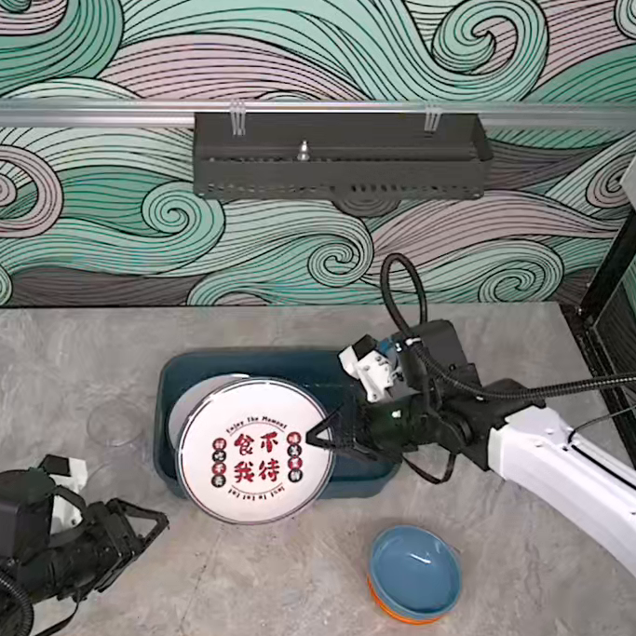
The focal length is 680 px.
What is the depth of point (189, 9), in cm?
89.1
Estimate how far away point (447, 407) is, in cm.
65.1
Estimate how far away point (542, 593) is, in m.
0.90
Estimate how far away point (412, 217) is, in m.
1.16
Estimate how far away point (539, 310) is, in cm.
127.1
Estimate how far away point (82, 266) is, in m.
1.26
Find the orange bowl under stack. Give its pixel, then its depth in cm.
(416, 622), 84.0 cm
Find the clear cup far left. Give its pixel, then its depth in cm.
(113, 426), 106.0 cm
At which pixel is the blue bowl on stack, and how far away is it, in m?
(413, 571), 0.860 m
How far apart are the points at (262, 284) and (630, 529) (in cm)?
84.2
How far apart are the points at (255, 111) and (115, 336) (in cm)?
47.1
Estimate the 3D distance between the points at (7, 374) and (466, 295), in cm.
84.6
